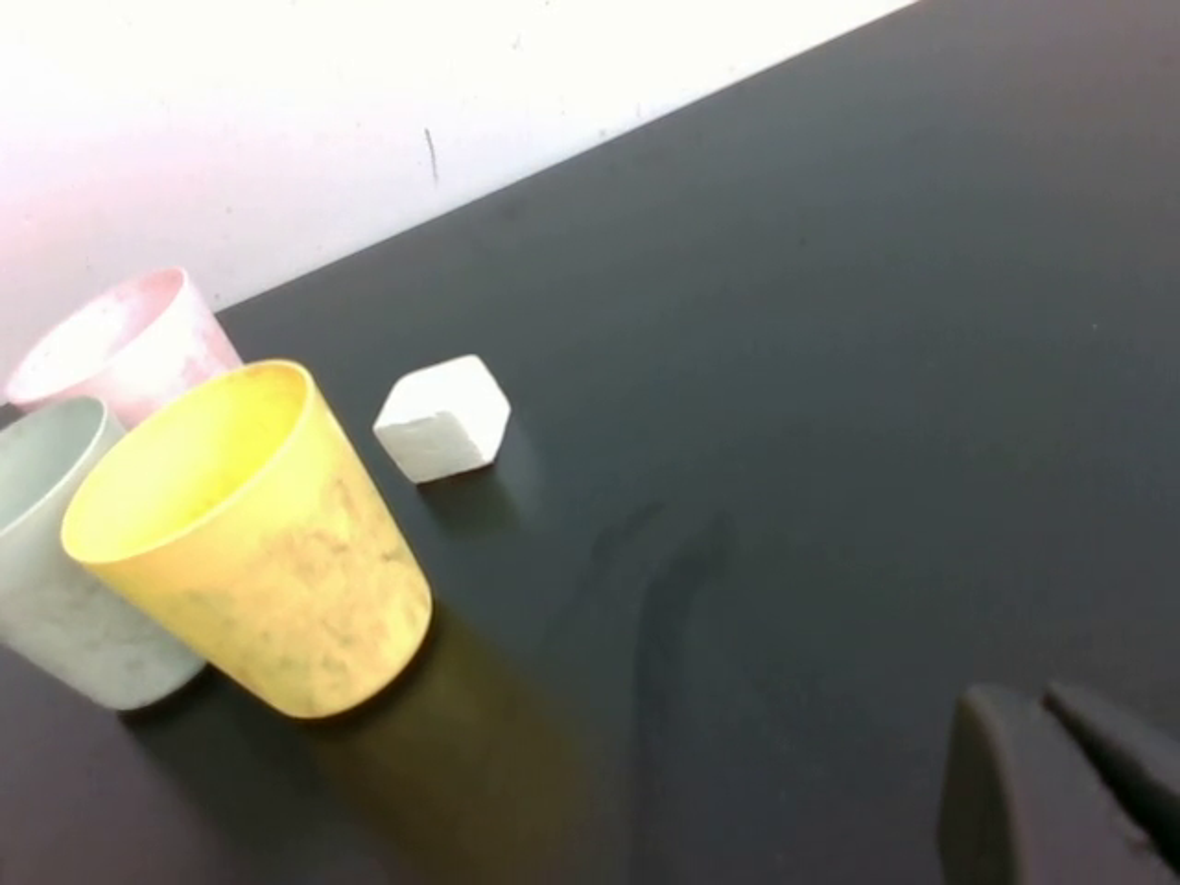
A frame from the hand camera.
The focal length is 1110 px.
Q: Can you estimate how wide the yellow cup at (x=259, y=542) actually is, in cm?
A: 5.6
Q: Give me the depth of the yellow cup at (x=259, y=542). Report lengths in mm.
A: 235
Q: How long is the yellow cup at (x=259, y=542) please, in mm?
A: 88
